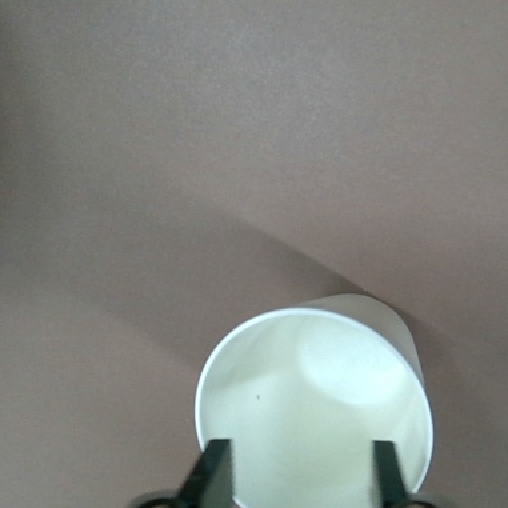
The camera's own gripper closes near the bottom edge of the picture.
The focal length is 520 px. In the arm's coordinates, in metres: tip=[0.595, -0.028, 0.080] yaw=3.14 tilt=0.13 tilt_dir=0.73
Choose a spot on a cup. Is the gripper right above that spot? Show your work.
Cup: at (315, 394)
Where the gripper would land: (322, 407)
Error right in the image ~ -0.004 m
Error up in the image ~ 0.002 m
Image right, in the arm's axes = (cos(yaw), sin(yaw)) = (cos(3.14), sin(3.14)) = (-1.000, 0.002)
Image up, in the arm's axes = (-sin(yaw), cos(yaw)) = (-0.002, -1.000)
Move = error right * image right + error up * image up = -0.004 * (-1.000, 0.002) + 0.002 * (-0.002, -1.000) = (0.004, -0.002) m
Goal = tip + move = (0.595, -0.028) + (0.004, -0.002) = (0.599, -0.030) m
Length of the move = sqrt(0.004**2 + (-0.002)**2) = 0.004 m
Lined up (within 0.02 m)? 0.004 < 0.02, so yes
